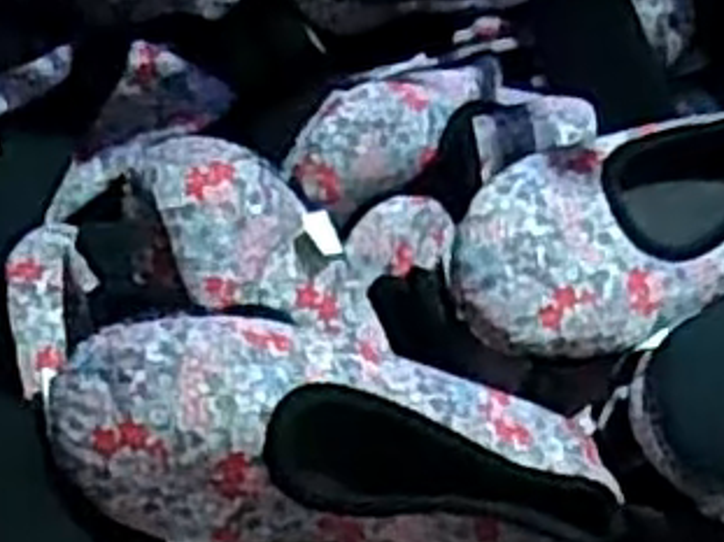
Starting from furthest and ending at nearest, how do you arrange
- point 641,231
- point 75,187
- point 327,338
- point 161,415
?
point 75,187 → point 641,231 → point 327,338 → point 161,415

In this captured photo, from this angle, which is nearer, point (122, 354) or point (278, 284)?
point (122, 354)

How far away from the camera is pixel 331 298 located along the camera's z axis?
2.104ft

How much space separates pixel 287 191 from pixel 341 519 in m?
0.16

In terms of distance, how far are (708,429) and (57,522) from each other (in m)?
0.29

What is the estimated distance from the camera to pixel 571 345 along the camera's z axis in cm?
66.6

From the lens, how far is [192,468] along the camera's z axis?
556 millimetres

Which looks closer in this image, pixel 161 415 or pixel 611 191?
pixel 161 415

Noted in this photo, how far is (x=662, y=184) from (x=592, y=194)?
3.8 centimetres

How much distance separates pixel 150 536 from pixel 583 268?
240mm

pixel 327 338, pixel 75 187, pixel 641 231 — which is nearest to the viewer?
pixel 327 338

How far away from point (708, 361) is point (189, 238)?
25.2 cm

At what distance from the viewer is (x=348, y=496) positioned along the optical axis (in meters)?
0.58

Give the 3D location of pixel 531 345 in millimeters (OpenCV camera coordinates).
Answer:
(81, 36, 662)

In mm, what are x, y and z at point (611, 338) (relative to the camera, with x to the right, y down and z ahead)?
(121, 33, 669)

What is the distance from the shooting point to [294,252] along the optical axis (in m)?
0.64

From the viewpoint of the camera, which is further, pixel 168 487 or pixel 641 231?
pixel 641 231

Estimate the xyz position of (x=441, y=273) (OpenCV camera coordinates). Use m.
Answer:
(0.039, 0.001, 0.678)

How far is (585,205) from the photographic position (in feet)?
2.21

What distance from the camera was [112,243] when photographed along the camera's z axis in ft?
2.14

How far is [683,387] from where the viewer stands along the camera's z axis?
64.1 cm

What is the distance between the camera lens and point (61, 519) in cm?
58.4
